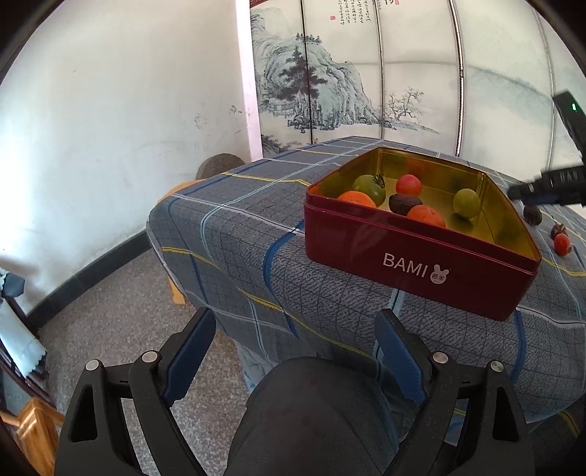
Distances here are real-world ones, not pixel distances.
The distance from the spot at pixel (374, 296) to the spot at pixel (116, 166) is 151 cm.
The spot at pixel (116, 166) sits 99 cm from the camera.
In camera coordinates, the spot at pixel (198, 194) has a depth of 31 cm.
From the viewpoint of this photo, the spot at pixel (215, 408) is 56 cm away.
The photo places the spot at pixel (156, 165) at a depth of 120 cm.
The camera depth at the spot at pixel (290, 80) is 124 cm.
